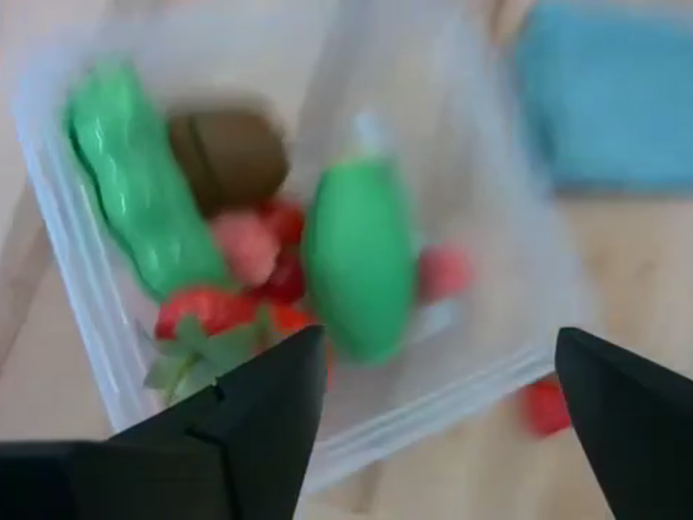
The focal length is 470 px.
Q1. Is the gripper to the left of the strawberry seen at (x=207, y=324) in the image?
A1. No

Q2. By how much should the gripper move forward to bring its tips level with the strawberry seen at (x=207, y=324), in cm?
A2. 2.0 centimeters

